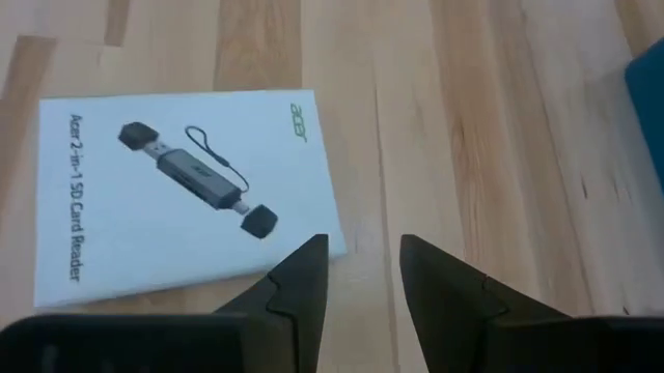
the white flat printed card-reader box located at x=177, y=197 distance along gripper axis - 1.3 inches
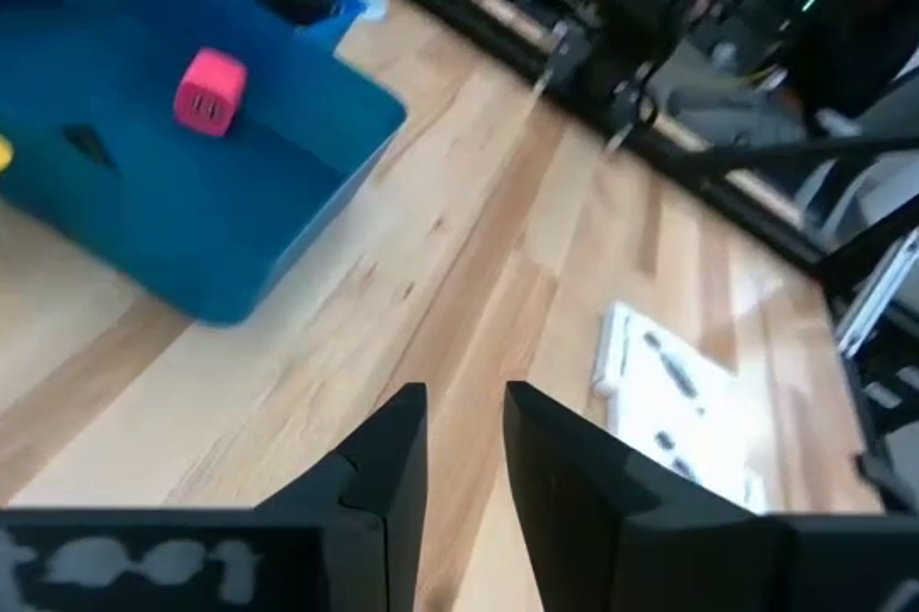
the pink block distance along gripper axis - 10.1 inches
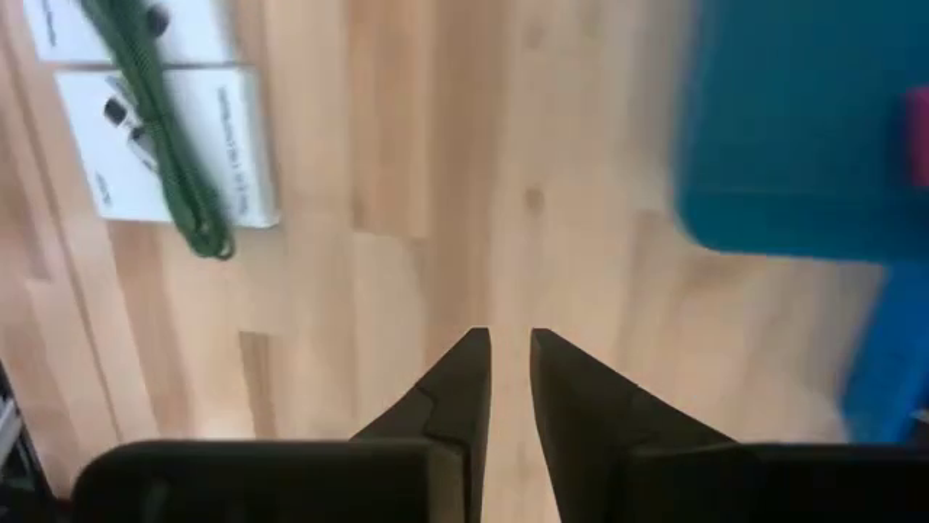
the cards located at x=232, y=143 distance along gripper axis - 6.4 inches
